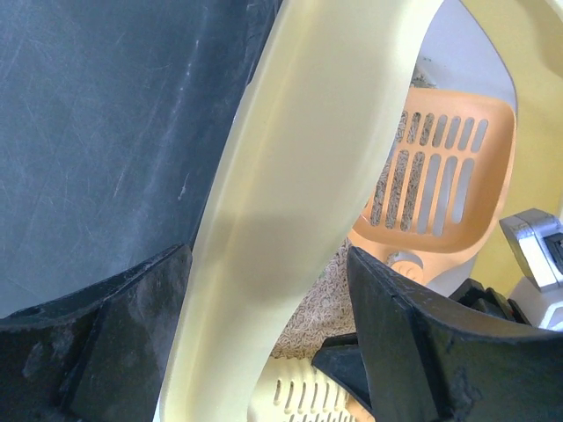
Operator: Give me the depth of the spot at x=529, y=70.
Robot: 27.6 cm
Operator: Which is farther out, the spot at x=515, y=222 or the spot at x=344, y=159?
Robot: the spot at x=515, y=222
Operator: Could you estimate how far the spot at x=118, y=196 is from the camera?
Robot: 21.8 cm
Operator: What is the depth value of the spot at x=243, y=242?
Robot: 17.6 cm
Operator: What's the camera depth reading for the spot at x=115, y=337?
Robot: 6.3 cm
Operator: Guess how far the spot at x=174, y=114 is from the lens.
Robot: 22.6 cm
